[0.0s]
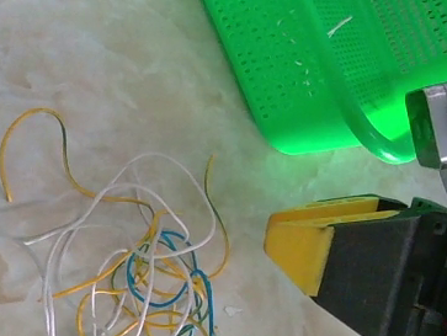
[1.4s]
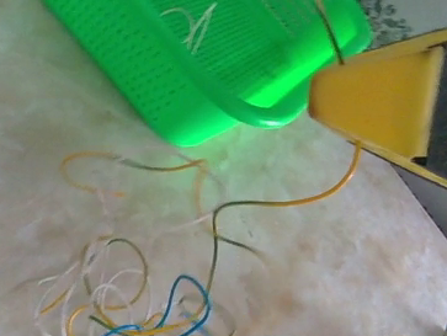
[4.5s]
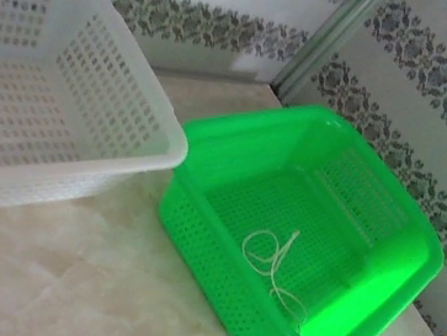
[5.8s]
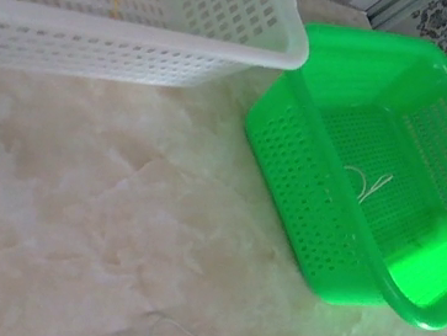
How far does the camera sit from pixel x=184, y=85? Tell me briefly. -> Roughly 0.408 m from the viewpoint.
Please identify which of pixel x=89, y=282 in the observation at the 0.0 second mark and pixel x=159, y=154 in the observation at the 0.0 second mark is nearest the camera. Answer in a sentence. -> Pixel x=89, y=282 in the observation at the 0.0 second mark sits closer.
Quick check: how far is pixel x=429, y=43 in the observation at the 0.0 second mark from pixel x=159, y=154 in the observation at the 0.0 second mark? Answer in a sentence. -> That's roughly 0.422 m.
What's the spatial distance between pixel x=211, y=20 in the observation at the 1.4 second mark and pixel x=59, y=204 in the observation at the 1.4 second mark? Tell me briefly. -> About 0.318 m apart.
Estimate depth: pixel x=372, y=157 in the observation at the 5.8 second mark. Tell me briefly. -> Around 0.593 m.
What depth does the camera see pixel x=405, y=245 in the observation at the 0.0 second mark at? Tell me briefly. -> Estimated at 0.209 m.
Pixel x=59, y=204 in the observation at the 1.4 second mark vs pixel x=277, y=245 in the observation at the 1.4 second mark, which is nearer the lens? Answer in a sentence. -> Pixel x=59, y=204 in the observation at the 1.4 second mark is closer.
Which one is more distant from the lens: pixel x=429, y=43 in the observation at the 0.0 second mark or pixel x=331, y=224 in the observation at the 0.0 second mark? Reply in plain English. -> Pixel x=429, y=43 in the observation at the 0.0 second mark, I'd say.
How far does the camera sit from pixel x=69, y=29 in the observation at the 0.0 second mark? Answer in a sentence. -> It's roughly 0.284 m from the lens.
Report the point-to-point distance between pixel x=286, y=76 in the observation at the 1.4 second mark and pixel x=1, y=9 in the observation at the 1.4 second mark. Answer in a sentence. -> That's roughly 0.334 m.
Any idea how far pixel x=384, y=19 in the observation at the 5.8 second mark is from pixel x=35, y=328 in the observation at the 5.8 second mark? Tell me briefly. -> Around 0.745 m.
